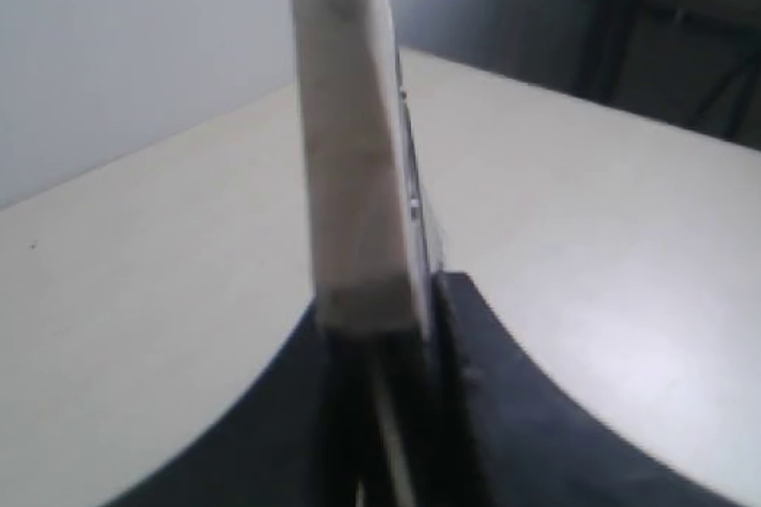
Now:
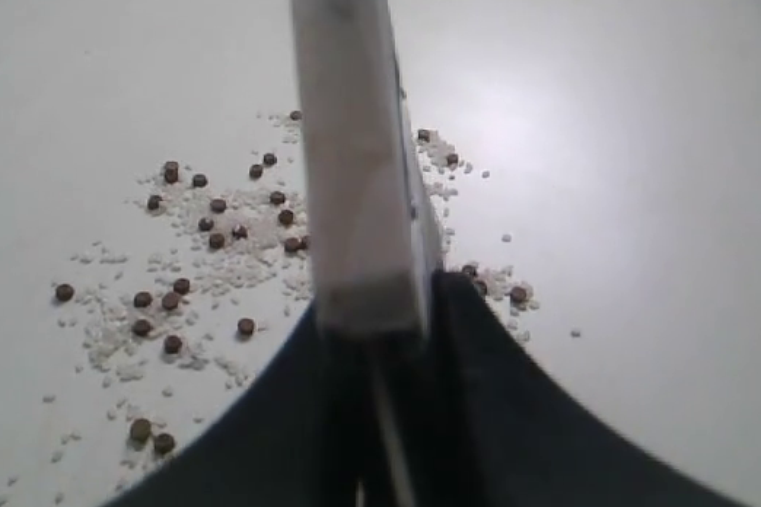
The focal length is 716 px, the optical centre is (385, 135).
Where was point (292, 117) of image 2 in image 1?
hidden
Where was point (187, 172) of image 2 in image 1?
hidden
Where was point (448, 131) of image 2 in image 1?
hidden
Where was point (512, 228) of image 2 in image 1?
out of view
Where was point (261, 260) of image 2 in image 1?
out of view
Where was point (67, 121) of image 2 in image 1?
[229, 329]
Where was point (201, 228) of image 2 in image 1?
hidden
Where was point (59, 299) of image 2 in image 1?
out of view
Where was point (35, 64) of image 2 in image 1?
[217, 264]
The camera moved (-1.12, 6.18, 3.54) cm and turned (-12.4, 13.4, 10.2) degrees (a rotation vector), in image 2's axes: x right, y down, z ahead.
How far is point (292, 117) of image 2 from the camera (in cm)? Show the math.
In image 1: hidden, so can't triangulate
Depth by eye ≈ 44.3 cm
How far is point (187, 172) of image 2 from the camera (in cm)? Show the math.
In image 1: hidden, so can't triangulate
Depth by eye ≈ 39.7 cm
